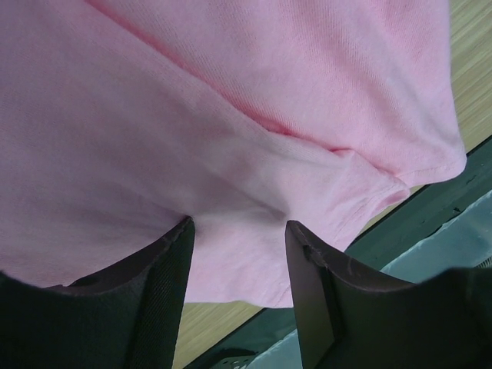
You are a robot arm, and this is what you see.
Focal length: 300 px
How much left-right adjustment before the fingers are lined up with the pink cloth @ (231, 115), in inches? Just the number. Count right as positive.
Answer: -0.1
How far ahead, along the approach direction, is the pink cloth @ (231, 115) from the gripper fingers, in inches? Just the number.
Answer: 0.7
